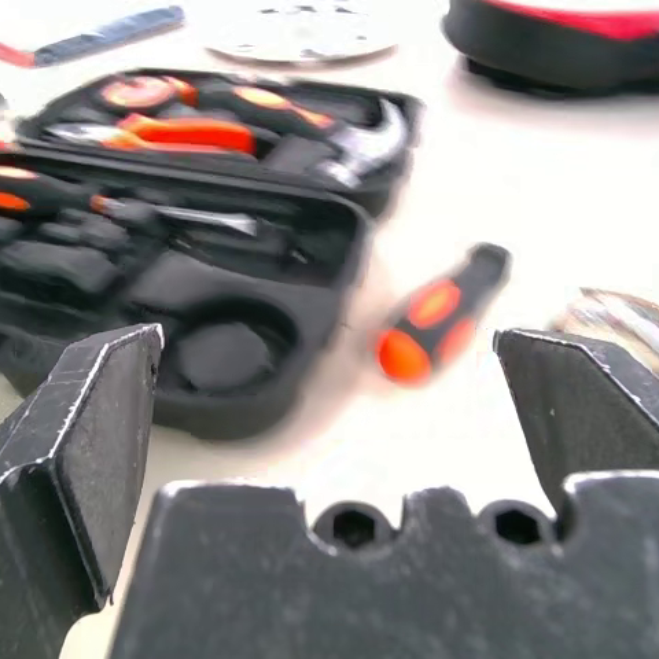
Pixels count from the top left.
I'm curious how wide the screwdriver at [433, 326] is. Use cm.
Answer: 2.8 centimeters
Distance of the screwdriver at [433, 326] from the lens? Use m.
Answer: 0.209 meters
